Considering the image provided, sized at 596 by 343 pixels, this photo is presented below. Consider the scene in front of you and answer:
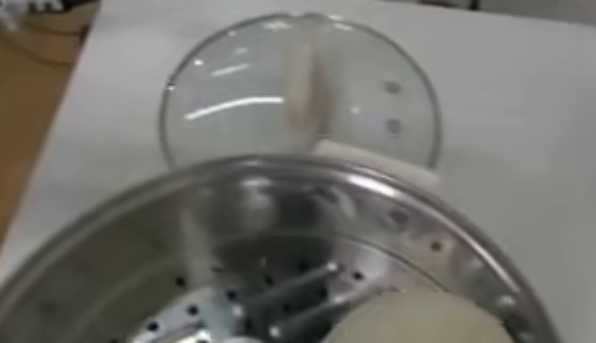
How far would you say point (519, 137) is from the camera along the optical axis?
66.6 centimetres

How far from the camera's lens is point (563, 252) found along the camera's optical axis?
579 mm

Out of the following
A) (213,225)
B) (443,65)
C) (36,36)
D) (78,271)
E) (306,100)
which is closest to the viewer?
(78,271)

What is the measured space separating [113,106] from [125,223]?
0.363 meters

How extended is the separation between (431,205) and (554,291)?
0.268 metres

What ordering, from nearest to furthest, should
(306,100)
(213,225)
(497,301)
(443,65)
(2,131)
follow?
1. (497,301)
2. (213,225)
3. (306,100)
4. (443,65)
5. (2,131)

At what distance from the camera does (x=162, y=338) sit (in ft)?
1.257

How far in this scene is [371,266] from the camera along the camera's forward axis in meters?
0.403

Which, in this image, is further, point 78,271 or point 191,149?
point 191,149

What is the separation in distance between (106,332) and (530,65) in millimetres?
554

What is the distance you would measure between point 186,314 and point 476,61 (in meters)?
0.481

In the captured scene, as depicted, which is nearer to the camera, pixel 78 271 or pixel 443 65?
pixel 78 271

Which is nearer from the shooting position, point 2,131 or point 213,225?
point 213,225

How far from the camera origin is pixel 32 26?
192.8cm

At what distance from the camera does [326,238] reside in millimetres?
413

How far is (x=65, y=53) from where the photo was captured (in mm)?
1866

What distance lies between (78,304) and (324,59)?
430 millimetres

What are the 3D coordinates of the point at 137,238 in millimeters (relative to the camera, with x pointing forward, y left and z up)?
(380, 90, -39)

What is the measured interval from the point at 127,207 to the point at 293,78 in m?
0.317

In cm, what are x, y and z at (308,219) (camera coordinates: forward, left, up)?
(40.5, -0.8, -3.0)

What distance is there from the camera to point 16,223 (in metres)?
0.621

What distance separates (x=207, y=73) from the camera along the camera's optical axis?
28.48 inches

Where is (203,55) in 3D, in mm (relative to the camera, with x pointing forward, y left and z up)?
(738, 98, 122)
